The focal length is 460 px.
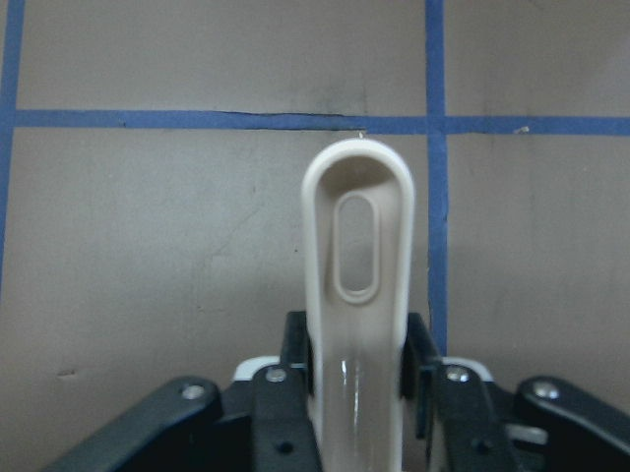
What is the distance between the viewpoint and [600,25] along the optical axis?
0.247 metres

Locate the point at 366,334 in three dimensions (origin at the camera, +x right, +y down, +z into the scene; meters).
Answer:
(0.015, 0.035, 0.159)

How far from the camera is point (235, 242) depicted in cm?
24.6

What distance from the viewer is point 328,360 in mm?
160

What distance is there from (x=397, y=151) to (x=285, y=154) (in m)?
0.060

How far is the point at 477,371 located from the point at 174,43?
0.233 meters

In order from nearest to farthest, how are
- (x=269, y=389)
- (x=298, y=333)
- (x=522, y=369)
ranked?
(x=269, y=389) → (x=298, y=333) → (x=522, y=369)

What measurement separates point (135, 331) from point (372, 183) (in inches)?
6.48

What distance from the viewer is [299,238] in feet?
0.804

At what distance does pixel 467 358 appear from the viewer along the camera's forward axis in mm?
237

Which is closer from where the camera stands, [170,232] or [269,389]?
[269,389]

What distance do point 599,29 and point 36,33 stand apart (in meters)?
0.312

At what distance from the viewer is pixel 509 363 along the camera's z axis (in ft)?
0.774

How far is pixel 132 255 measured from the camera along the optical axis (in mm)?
248

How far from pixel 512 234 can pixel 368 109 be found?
10.1 cm

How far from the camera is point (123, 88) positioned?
0.255m

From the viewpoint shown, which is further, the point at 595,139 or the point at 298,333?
the point at 595,139

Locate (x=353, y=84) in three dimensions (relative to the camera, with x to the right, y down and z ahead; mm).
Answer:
(17, -82, 250)

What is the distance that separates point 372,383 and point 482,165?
0.461 feet

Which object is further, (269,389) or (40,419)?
(40,419)

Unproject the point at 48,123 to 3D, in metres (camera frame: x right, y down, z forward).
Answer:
(-0.153, -0.062, 0.256)

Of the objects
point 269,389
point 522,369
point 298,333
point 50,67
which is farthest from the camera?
point 50,67

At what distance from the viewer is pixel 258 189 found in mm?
248
